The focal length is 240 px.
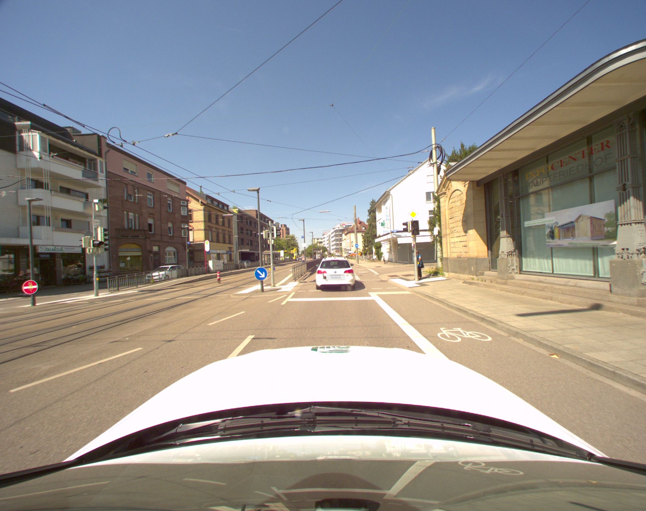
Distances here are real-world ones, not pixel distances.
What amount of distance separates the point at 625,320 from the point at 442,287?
5.13 meters

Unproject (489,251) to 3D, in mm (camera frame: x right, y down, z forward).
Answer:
(6076, -89, 9062)

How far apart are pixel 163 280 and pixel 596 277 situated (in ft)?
85.7

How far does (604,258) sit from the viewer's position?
17.4 ft

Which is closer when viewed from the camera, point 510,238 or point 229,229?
point 510,238

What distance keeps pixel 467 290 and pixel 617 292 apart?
3453 mm

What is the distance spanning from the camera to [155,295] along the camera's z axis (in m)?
12.7

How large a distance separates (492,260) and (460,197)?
10.8ft

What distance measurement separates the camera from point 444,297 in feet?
24.8

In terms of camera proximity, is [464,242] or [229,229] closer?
[464,242]

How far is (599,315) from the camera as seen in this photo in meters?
4.63

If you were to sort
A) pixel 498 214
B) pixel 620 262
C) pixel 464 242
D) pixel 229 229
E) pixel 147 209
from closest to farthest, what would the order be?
pixel 620 262, pixel 498 214, pixel 464 242, pixel 147 209, pixel 229 229

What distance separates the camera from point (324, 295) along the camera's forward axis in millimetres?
9188

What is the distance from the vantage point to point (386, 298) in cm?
831

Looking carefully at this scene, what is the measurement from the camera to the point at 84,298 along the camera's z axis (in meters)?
13.3

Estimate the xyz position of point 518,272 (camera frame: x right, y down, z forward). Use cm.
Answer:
(656, 62, 831)

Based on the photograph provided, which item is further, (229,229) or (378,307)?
(229,229)

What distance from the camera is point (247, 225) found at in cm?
6886

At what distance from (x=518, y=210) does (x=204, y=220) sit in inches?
1870

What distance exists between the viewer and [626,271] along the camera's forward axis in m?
5.36

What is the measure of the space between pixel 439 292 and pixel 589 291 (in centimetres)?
359

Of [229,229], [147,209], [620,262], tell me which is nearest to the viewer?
[620,262]

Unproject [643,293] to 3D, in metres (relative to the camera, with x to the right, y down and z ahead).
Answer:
(6.20, 0.77, 4.74)
